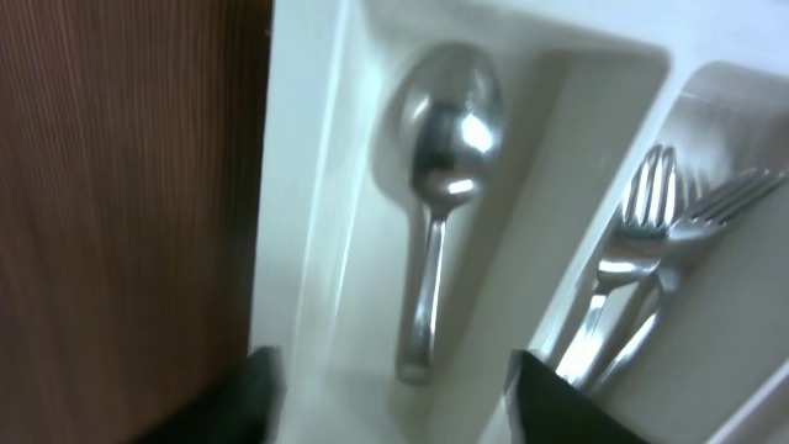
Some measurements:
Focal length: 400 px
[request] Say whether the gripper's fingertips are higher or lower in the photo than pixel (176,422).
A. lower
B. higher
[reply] B
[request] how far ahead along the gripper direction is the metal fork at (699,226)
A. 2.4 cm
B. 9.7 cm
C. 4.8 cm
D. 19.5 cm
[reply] B
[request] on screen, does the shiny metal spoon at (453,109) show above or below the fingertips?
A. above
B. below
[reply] A
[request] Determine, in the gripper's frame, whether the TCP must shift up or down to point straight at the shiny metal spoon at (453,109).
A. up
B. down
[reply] A
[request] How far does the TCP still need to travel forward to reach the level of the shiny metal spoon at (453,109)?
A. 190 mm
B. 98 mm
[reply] B
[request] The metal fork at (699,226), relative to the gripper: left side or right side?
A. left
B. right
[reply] B
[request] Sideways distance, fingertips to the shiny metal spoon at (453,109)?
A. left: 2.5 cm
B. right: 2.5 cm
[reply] B
